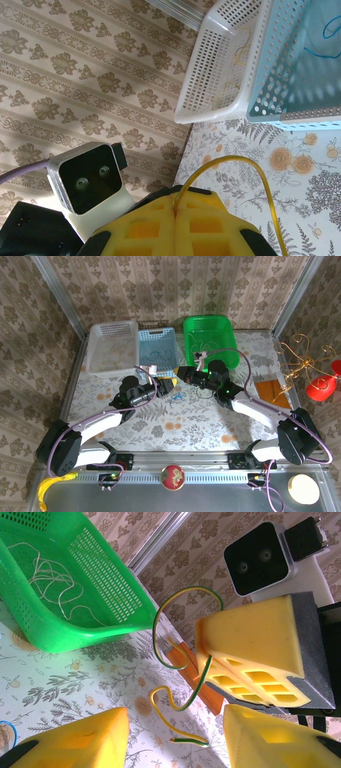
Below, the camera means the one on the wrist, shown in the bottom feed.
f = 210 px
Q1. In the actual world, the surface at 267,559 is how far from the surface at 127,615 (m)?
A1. Around 0.366 m

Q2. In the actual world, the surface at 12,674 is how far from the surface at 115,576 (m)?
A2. Around 0.296 m

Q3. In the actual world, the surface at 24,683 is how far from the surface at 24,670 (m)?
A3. Around 0.020 m

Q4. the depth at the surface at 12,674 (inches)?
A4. Around 10.3 in

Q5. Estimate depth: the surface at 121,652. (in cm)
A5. Around 44.2 cm

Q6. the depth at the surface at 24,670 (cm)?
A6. Around 27.4 cm

